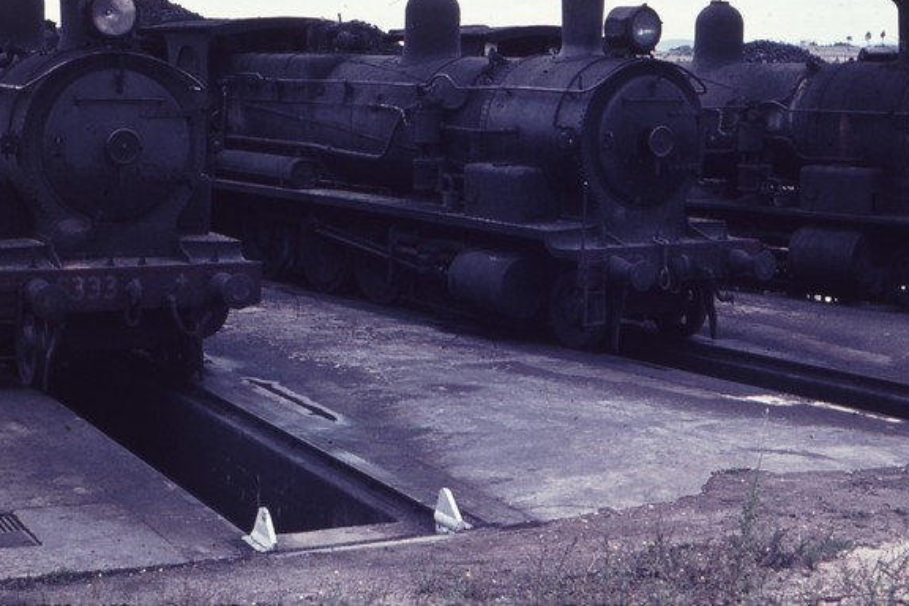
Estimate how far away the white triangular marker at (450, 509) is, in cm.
674.8
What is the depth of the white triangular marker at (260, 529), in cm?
644.1
